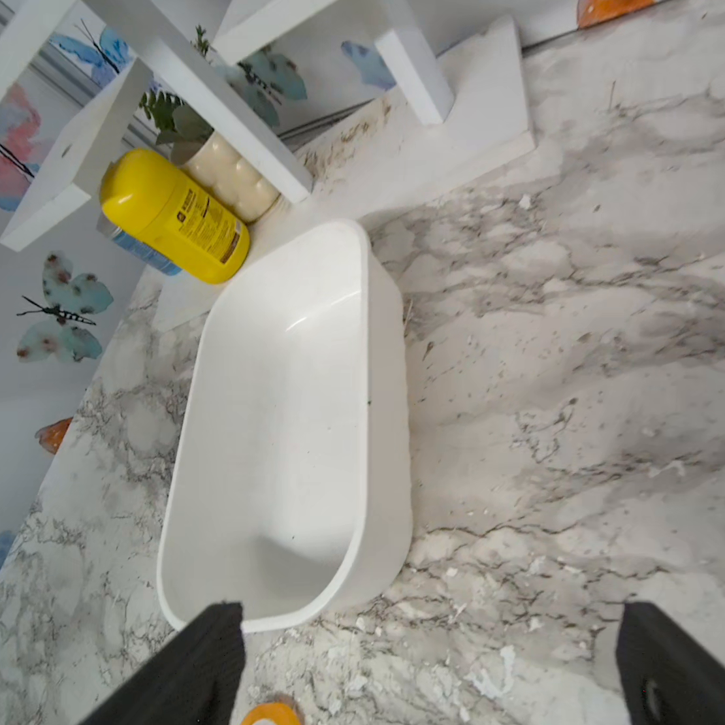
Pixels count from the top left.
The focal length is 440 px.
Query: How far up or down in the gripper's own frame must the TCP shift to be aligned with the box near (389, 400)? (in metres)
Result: 0.033 down
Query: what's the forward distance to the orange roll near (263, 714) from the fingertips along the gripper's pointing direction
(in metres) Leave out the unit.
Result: 0.092
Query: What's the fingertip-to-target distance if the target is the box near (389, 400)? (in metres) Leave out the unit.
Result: 0.162
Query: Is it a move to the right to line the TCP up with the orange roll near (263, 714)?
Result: no
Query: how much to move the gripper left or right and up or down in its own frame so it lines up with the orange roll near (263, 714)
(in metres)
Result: 0.096 to the left, 0.201 down
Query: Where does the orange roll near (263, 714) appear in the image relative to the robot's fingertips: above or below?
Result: below
